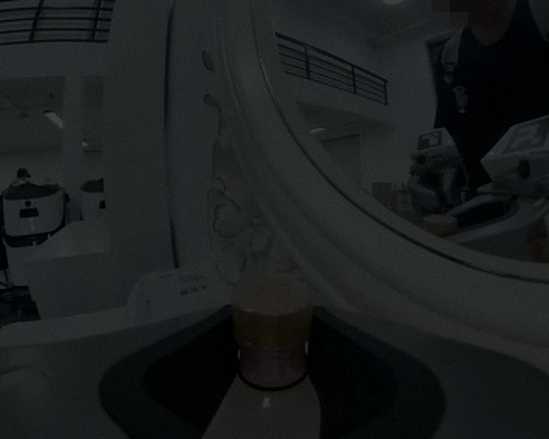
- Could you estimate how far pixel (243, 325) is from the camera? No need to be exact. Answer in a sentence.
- That's 9 cm.
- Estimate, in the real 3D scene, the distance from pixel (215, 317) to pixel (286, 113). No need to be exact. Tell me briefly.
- Straight line: 18 cm.
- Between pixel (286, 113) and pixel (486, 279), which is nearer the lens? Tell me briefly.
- Closer: pixel (486, 279)
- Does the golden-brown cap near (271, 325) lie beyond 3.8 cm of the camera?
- yes
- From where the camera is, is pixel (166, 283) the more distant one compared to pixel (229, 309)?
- yes
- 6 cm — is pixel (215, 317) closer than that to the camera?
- no
